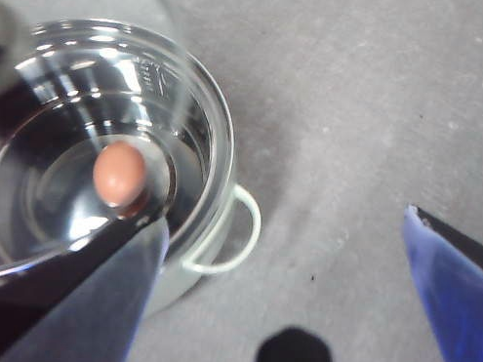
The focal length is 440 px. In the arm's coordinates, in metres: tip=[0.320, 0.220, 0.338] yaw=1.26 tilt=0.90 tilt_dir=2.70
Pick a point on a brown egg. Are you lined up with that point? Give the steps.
Brown egg: pixel (119, 171)
Going straight down, the gripper lands at: (227, 329)
Gap right in the image ≈ -0.104 m
Gap up in the image ≈ 0.112 m
Image right, in the arm's axes = (cos(yaw), sin(yaw)) = (cos(1.26), sin(1.26)) = (0.306, 0.952)
Image up, in the arm's axes = (-sin(yaw), cos(yaw)) = (-0.952, 0.306)
Move = gap right * image right + gap up * image up = -0.104 * (0.306, 0.952) + 0.112 * (-0.952, 0.306) = (-0.138, -0.065) m
New position = tip + move = (0.320, 0.220) + (-0.138, -0.065) = (0.182, 0.155) m
Distance to move = sqrt((-0.138)^2 + (-0.065)^2) = 0.153 m
Lined up (within 0.02 m)? 0.153 >= 0.02, so no
